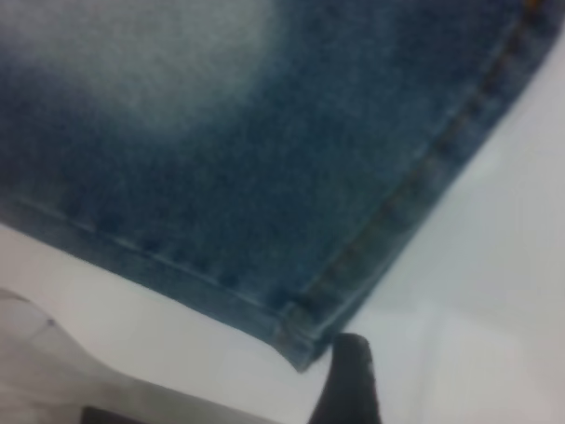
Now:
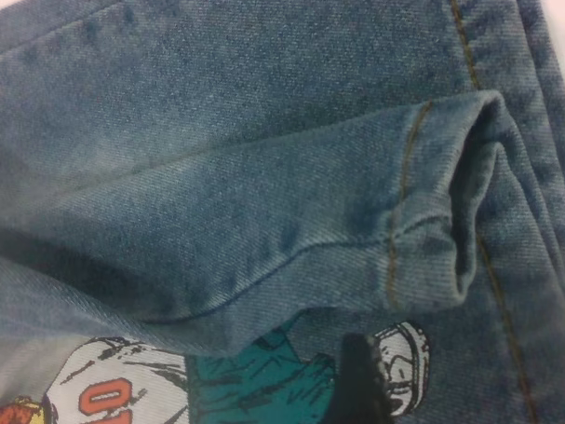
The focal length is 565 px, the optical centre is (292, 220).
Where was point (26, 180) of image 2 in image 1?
out of view
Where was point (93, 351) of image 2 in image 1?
out of view
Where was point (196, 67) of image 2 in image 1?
out of view
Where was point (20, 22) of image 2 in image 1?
out of view
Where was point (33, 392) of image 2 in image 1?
out of view
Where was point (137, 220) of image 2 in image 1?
out of view
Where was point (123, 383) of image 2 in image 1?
out of view
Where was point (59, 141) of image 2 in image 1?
out of view
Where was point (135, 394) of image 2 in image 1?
out of view
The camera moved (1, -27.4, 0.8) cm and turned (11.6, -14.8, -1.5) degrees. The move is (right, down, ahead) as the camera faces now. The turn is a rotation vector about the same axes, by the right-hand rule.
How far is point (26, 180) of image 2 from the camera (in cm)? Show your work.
In image 1: out of view, so can't triangulate
Depth by eye ≈ 19.9 cm
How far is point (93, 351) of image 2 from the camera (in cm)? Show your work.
In image 1: out of view, so can't triangulate
Depth by eye ≈ 19.5 cm
